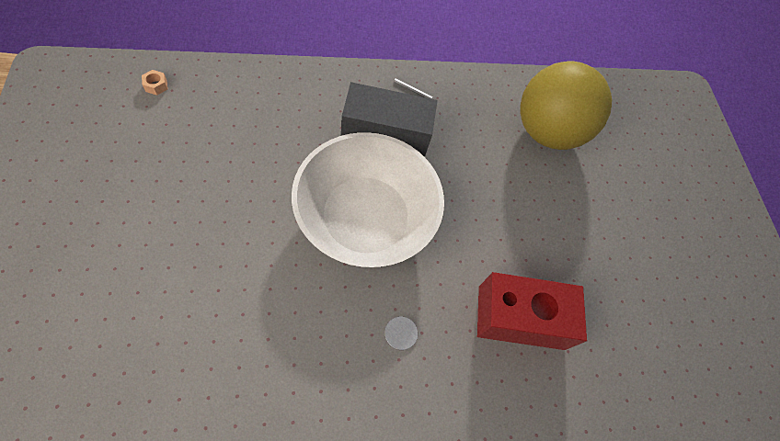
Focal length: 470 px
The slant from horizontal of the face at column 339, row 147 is 66°.
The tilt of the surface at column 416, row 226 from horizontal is 54°.
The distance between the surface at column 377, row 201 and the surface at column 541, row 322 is 5 in.
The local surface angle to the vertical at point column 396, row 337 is 90°.
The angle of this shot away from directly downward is 27°.
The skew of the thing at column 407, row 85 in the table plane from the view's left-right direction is 28°.
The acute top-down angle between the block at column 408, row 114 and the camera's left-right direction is 9°.
